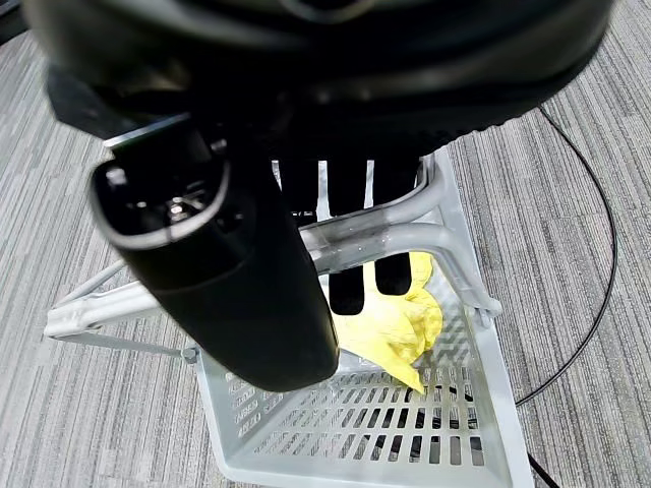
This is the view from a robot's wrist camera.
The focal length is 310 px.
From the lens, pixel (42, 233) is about 125.4 centimeters away.
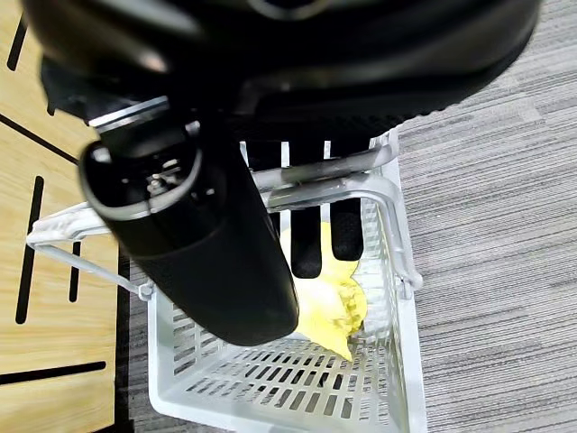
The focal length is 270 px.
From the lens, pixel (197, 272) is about 6.2 centimeters away.
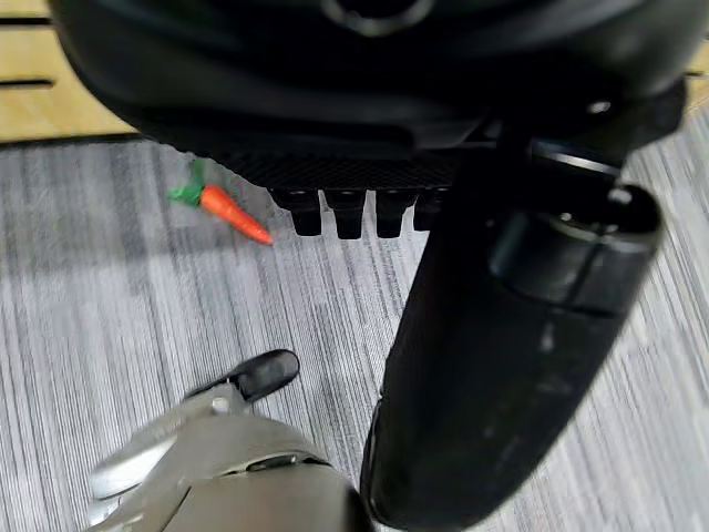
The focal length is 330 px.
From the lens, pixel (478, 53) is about 4.3 centimeters away.
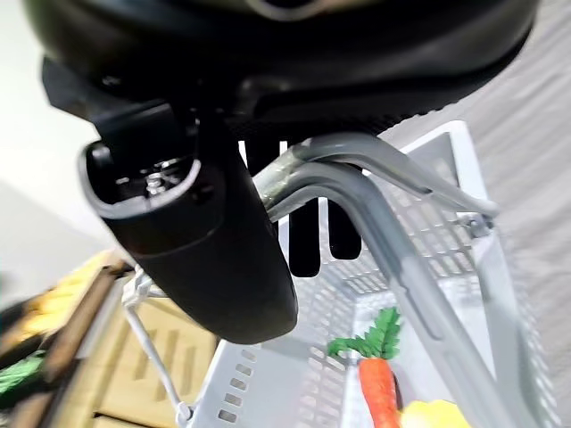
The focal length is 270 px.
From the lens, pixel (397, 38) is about 4.4 centimeters away.
